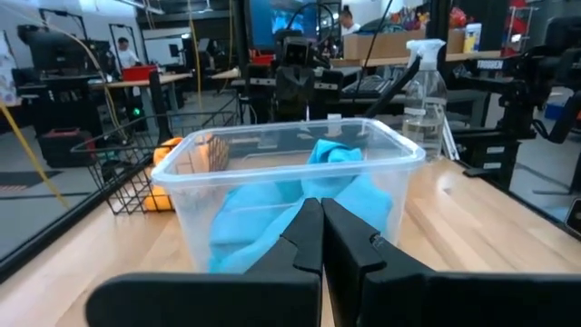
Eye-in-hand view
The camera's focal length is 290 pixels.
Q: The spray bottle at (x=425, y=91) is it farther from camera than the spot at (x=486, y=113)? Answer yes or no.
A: No
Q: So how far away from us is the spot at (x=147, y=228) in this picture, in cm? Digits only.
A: 46.3
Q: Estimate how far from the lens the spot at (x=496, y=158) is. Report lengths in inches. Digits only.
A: 30.2
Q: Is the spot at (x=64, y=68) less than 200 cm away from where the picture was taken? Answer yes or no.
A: No
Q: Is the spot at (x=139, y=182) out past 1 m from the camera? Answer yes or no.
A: No
